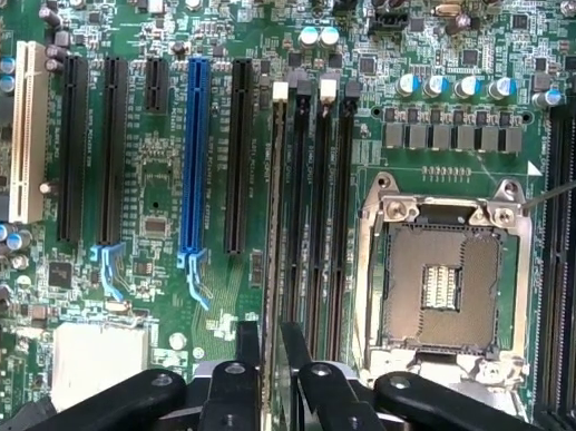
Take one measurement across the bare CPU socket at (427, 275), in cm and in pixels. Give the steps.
Real size ≈ 7.7 cm
Edges: (357, 272), (528, 280)
Apparent size = √((528 − 357)² + (280 − 272)²) = 171 px
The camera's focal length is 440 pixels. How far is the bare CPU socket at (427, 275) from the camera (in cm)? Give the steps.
Distance from the camera = focal length × real size ÷ apparent size = 440 × 7.7 ÷ 171 = 19.8 cm
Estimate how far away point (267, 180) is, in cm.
20.8
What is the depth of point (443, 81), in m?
0.194
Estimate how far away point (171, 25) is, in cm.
21.4
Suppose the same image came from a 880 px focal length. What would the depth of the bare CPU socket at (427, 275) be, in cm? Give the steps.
Distance from the camera = focal length × real size ÷ apparent size = 880 × 7.7 ÷ 171 = 39.6 cm
